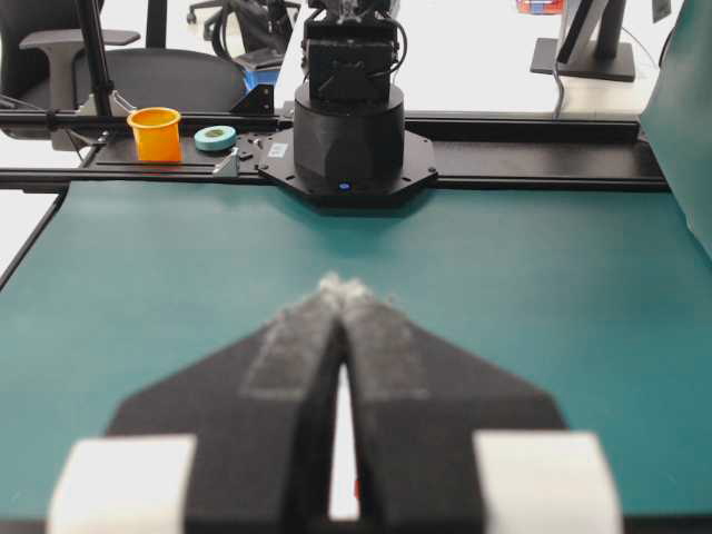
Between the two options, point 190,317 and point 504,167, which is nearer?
point 190,317

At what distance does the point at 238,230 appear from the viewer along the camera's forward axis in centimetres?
72.9

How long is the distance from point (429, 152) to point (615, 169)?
231mm

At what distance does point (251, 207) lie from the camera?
2.524 feet

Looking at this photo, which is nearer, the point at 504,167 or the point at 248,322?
the point at 248,322

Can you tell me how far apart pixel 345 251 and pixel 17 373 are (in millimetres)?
308

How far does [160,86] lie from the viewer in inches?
61.23

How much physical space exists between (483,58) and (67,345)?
0.94 meters

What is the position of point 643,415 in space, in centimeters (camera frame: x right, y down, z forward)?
(21.3, 10.1, 52.7)

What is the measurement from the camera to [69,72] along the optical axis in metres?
1.38

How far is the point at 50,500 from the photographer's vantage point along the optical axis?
1.494 feet

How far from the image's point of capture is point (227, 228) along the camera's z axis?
0.73m

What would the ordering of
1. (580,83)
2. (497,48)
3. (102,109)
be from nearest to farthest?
(102,109), (580,83), (497,48)

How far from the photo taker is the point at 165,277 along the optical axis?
658 millimetres

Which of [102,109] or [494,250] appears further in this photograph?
[102,109]

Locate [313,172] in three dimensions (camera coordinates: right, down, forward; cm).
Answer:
(-4.2, -11.3, 78.7)

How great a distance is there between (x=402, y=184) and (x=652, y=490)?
409 mm

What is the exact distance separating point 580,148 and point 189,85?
0.94 meters

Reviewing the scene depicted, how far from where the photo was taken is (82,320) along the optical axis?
1.976 feet

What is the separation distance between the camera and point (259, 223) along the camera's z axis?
743mm

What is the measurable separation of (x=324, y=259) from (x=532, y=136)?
1.312 feet

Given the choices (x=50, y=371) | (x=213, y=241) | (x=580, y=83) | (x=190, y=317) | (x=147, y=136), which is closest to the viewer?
(x=50, y=371)

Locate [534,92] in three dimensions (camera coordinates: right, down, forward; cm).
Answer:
(28.7, -28.8, 113.2)
